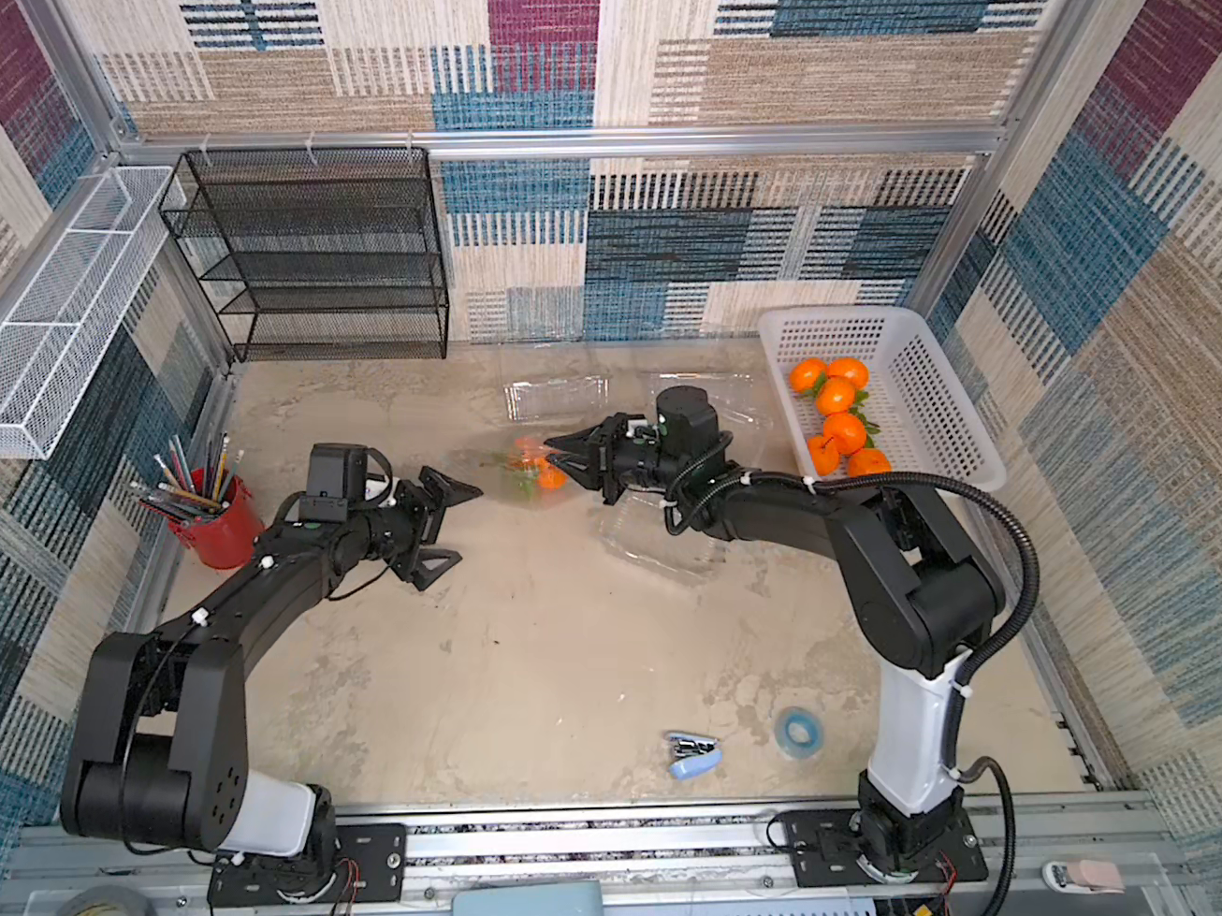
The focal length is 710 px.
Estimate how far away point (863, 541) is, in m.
0.538
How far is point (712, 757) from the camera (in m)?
0.803
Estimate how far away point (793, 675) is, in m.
0.877
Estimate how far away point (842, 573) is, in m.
0.563
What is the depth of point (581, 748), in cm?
82.6
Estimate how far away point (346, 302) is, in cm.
118.2
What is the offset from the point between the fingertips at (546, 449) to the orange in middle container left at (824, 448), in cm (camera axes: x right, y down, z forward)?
40.3, 0.4, 10.9
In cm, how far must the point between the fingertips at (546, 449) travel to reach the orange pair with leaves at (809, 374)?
46.8
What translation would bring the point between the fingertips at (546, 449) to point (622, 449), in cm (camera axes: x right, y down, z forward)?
9.0, -0.3, -6.6
